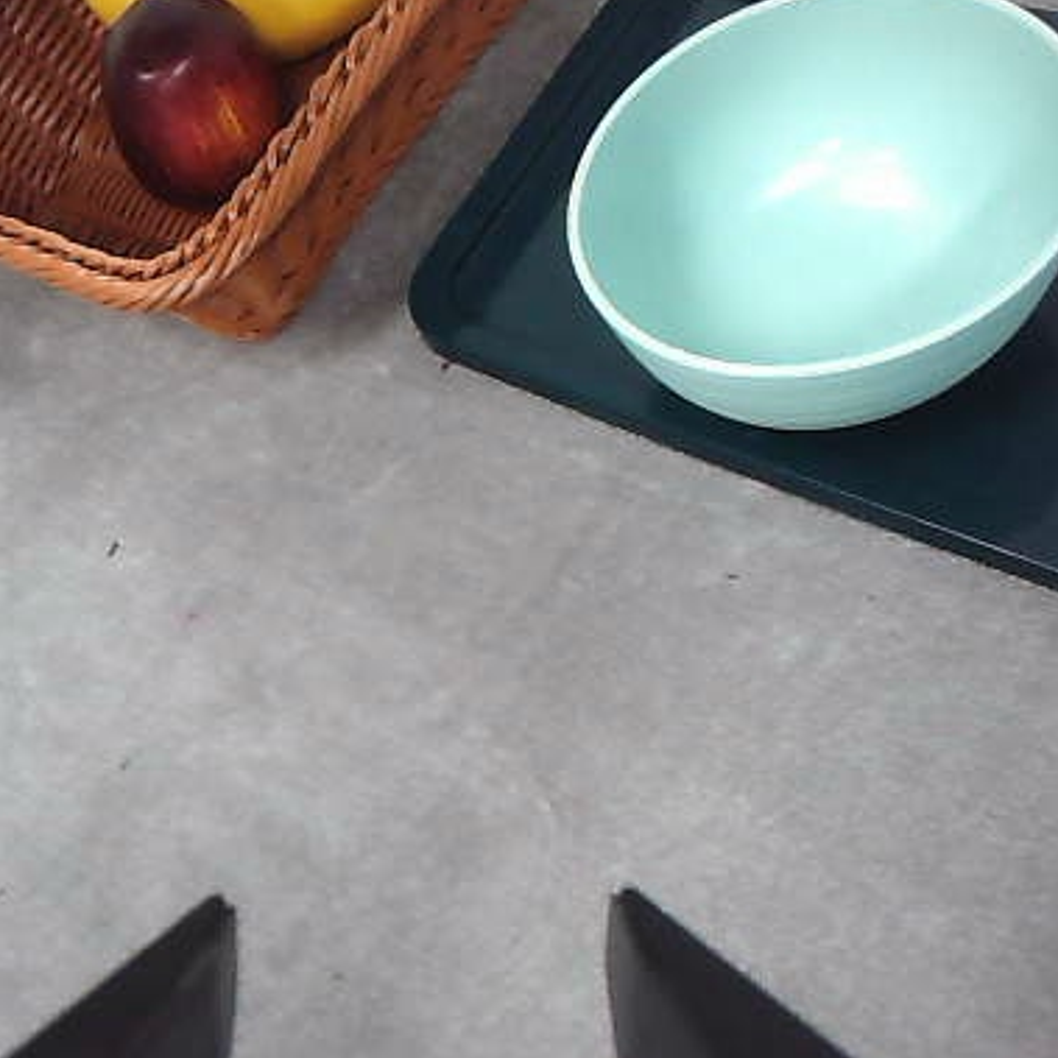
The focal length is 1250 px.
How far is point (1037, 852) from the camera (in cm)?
27.5
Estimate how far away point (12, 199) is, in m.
0.478
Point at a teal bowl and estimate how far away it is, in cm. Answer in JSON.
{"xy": [836, 191], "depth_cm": 36.1}
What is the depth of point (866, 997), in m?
0.275
